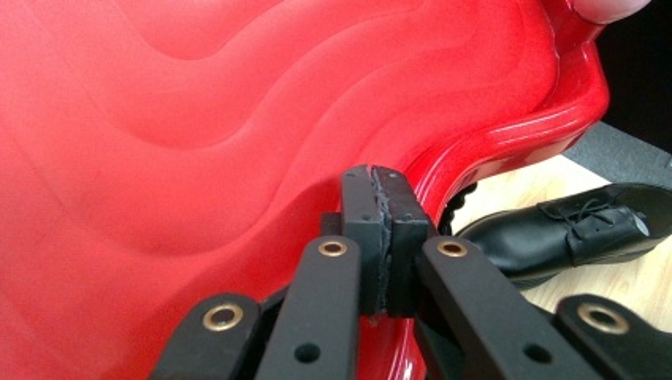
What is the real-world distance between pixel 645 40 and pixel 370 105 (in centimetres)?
130.5

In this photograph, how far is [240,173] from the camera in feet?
0.405

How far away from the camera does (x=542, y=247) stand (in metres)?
0.393

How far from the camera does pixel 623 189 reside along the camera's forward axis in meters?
0.411

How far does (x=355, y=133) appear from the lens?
14.5cm

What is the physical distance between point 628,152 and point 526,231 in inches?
54.46

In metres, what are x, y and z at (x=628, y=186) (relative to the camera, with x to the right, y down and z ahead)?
(0.361, -0.004, 0.418)

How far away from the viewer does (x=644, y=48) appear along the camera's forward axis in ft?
3.343

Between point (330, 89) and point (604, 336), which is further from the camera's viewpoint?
point (330, 89)

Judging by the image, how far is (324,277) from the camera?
0.064 metres

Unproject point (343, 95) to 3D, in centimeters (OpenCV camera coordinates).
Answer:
(0.4, -4.0, 14.8)

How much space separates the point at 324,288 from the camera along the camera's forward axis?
0.061 metres

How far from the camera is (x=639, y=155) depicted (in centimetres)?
136.9

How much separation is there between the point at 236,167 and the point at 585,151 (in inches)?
64.71

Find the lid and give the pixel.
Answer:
[197, 119]

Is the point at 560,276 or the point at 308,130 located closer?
the point at 308,130

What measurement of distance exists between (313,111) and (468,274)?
97 mm

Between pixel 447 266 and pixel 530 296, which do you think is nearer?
pixel 447 266
